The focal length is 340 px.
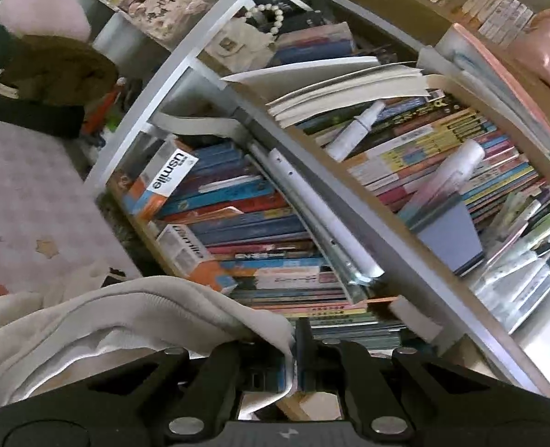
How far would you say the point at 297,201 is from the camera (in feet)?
1.599

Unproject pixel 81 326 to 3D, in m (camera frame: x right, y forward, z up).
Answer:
(-0.074, 0.112, -0.038)

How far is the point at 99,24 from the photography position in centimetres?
75.1

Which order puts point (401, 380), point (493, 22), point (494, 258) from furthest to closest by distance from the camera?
point (493, 22), point (494, 258), point (401, 380)

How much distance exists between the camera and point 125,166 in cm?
62.0

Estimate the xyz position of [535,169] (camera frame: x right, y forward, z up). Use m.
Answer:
(0.378, 0.394, 0.086)

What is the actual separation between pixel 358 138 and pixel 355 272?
193 millimetres

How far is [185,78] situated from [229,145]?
0.163m

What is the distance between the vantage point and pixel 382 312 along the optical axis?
0.515 meters

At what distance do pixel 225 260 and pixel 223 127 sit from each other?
22.4 centimetres

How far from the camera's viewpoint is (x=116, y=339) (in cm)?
11.3

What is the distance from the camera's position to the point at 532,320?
333 millimetres

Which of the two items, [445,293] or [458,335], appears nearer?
[445,293]

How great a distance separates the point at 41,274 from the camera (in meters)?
0.353

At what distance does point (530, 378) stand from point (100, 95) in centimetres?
87.8

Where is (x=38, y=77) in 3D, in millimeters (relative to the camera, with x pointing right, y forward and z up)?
(-473, 526, 299)

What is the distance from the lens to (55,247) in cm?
40.9

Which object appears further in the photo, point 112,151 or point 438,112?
point 112,151

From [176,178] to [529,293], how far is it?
22.06 inches

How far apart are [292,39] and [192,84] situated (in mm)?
220

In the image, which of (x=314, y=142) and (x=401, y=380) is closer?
(x=401, y=380)

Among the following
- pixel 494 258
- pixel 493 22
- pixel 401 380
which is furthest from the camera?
pixel 493 22

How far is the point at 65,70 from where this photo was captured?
1.796ft
